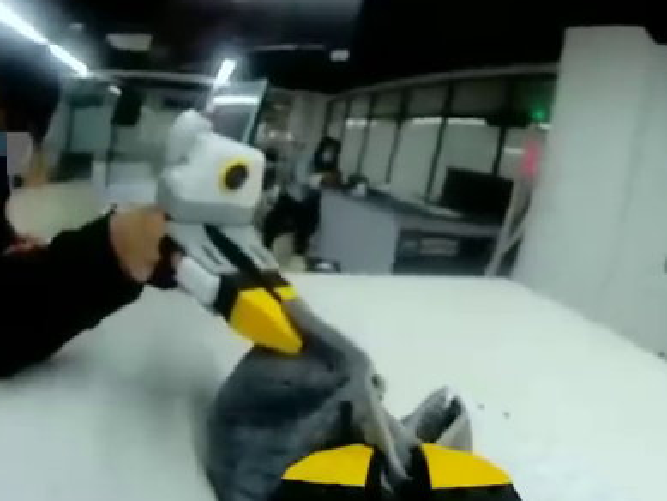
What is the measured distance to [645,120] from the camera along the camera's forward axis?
1670mm

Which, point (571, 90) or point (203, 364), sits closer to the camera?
point (203, 364)

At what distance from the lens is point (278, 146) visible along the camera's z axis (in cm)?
472.9

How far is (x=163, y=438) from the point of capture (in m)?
0.268

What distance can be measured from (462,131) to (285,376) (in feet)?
14.267

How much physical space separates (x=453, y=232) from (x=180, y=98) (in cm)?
446.2

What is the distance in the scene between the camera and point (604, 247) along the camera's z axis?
6.351 feet

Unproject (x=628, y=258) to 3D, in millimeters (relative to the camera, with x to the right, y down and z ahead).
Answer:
(1943, 6, 1840)

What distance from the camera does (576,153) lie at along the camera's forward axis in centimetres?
209.7

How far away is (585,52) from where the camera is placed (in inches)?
77.38

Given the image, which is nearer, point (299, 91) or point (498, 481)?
point (498, 481)

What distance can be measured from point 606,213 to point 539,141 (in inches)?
30.84

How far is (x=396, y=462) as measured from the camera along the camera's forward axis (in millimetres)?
97

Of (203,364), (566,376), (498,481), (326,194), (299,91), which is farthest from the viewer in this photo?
(299,91)

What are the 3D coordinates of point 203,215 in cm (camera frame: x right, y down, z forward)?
(-10.0, -2.8, 26.5)

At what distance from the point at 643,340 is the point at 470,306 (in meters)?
2.028

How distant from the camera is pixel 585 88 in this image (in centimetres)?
200.1

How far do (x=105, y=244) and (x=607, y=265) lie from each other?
2.581 metres

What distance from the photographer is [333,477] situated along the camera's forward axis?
81 mm

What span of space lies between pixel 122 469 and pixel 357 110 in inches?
244.21

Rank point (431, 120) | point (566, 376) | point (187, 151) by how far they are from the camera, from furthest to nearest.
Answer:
point (431, 120)
point (566, 376)
point (187, 151)

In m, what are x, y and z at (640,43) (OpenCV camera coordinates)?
(2.080, -1.589, 1.578)
